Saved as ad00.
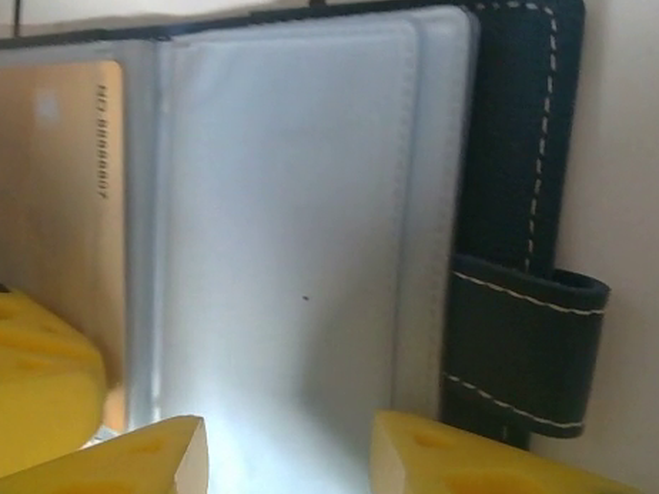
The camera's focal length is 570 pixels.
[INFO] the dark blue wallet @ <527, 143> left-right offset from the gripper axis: 3.6 cm to the right
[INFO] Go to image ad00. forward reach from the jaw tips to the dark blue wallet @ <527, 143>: 1.5 cm
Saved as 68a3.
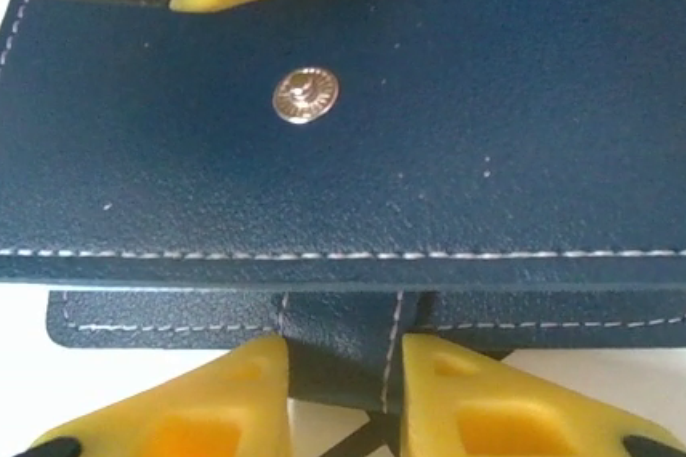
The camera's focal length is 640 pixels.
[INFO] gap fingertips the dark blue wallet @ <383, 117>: 4.0 cm
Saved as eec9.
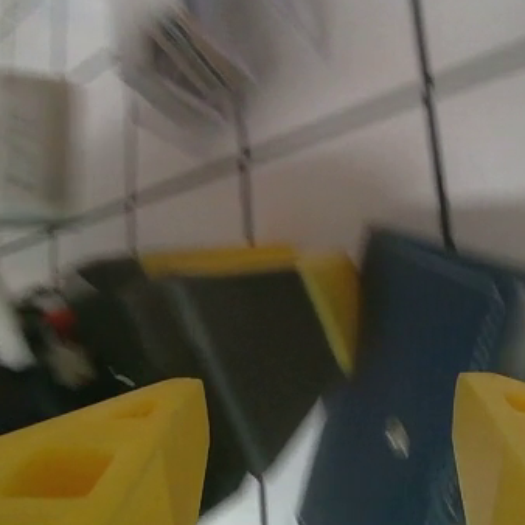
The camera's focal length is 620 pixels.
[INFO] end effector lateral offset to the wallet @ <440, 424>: 3.1 cm to the right
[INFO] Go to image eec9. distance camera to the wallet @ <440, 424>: 16.3 cm
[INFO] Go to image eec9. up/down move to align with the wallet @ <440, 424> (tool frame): 5.9 cm down
